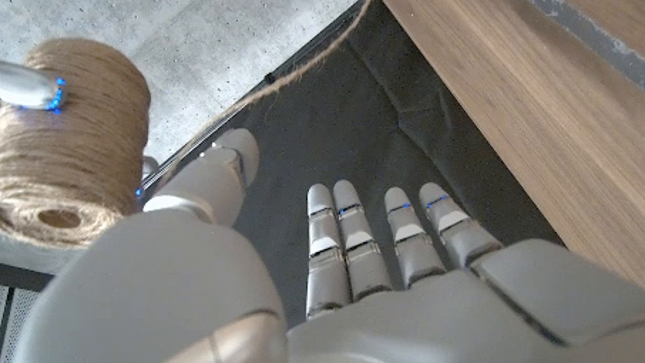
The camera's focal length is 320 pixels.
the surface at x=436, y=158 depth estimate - 531 mm
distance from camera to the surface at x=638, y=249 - 263 mm
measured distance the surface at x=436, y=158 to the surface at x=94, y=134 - 473 mm
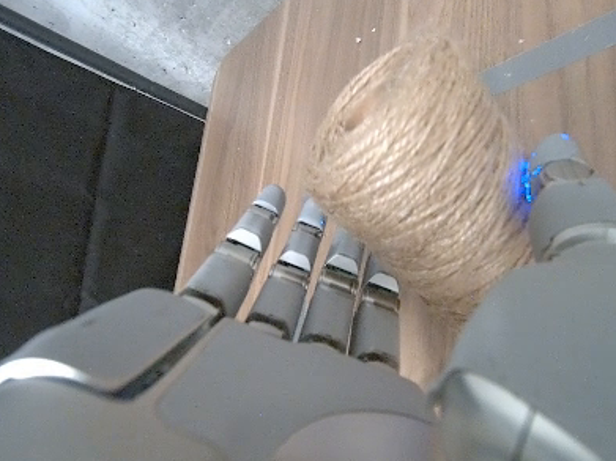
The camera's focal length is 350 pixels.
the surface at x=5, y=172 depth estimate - 411 mm
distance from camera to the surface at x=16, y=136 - 424 mm
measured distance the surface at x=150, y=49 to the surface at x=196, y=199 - 229 mm
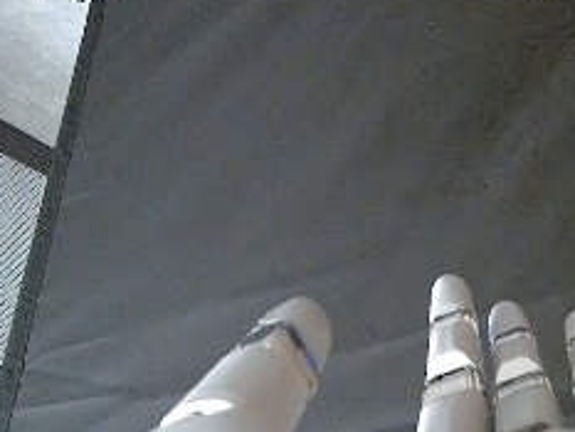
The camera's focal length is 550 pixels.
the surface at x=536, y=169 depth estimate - 506 mm
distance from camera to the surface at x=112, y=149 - 889 mm
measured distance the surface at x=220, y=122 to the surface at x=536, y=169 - 430 mm
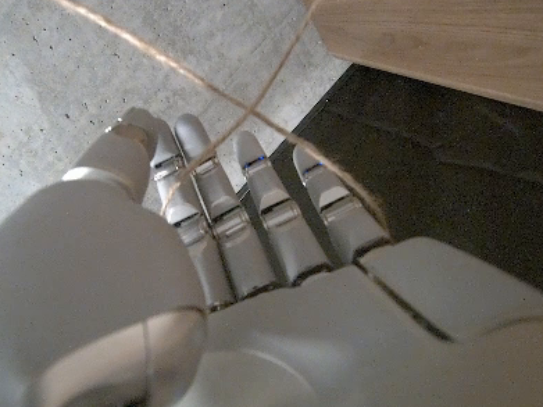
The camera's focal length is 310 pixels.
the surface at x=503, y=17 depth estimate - 418 mm
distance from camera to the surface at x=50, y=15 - 597 mm
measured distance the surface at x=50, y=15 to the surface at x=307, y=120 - 626 mm
